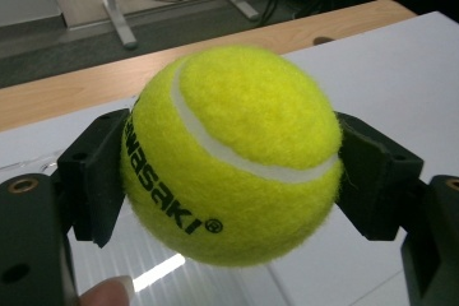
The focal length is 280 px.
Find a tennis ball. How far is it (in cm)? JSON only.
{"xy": [231, 165], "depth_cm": 6.9}
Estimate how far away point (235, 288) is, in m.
0.224
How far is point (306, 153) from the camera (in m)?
0.073
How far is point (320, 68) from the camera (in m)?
0.398
